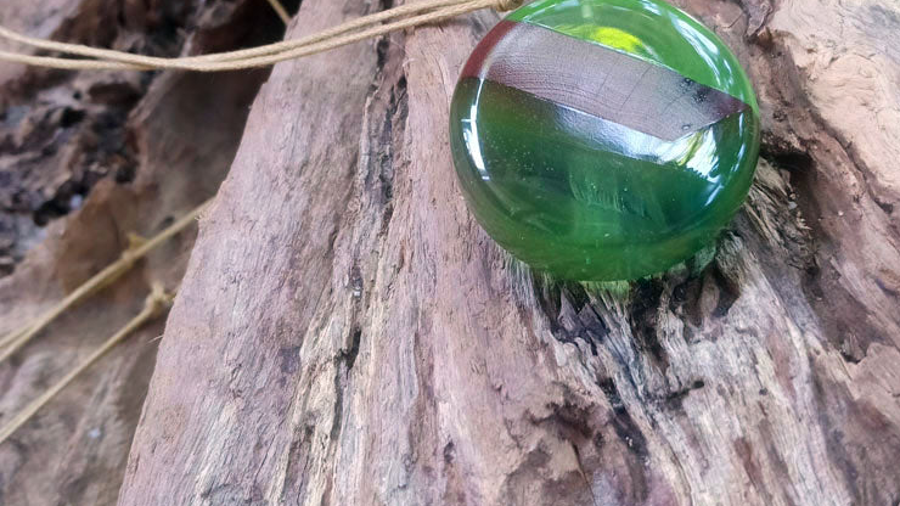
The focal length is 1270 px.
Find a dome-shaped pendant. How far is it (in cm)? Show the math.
Location: (602, 134)
Edge pixels: (451, 112), (755, 158)
Size in the image = √((755 − 451)² + (158 − 112)²) = 307 px
Actual size ≈ 3.6 cm
Distance = focal length × actual size ÷ size in the image = 1270 × 3.6 ÷ 307 = 14.9 cm
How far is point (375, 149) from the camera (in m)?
0.178
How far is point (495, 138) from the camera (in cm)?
15.1
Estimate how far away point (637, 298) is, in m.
0.154
